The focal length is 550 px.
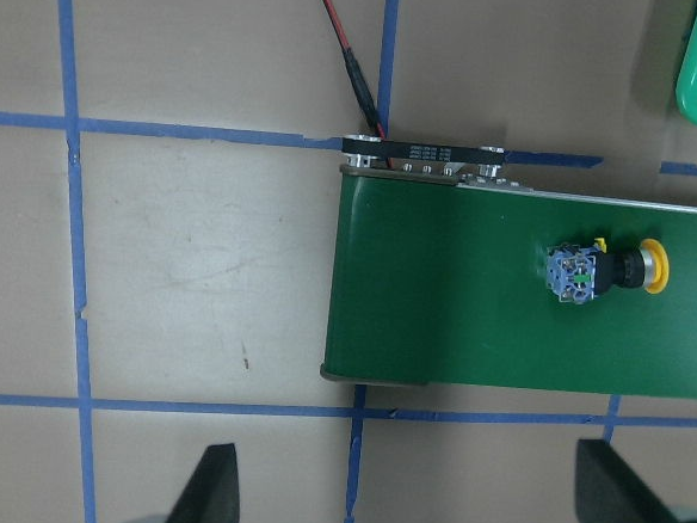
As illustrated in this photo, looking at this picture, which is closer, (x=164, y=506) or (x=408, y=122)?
(x=408, y=122)

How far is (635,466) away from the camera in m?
0.535

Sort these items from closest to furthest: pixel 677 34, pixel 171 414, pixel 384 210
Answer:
pixel 384 210 < pixel 677 34 < pixel 171 414

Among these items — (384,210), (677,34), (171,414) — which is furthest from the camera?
(171,414)

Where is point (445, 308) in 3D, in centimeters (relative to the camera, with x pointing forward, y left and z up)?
(40.6, -7.2, -3.5)

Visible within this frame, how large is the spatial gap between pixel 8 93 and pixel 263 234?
0.215 metres

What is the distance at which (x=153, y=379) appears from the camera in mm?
485

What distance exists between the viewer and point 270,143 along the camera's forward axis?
0.437 metres

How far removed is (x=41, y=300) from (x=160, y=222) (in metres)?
0.121

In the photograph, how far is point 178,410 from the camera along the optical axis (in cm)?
49.5

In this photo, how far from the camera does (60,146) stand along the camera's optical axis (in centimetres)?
42.9

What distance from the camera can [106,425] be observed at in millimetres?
495

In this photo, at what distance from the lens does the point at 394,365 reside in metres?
0.415

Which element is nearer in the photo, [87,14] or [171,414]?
[87,14]

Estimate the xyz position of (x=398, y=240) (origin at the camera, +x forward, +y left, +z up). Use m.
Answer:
(0.391, -0.035, 0.015)

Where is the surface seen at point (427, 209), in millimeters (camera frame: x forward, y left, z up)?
(386, -56, 36)

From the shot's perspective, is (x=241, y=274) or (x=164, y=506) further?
(x=164, y=506)

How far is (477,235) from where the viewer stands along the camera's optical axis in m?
0.393

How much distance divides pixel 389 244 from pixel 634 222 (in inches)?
7.04

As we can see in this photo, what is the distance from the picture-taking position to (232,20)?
1.350ft

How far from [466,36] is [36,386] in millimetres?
460

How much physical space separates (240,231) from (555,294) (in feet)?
0.824

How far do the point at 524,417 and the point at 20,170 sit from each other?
478 millimetres
